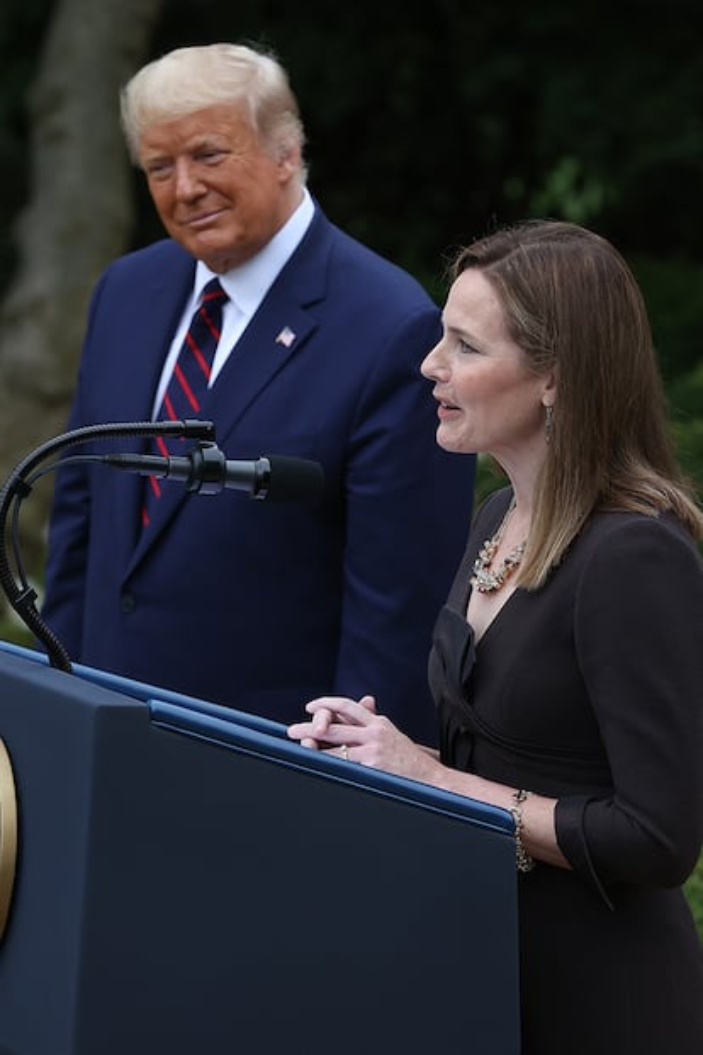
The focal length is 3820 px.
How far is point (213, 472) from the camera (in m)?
4.219
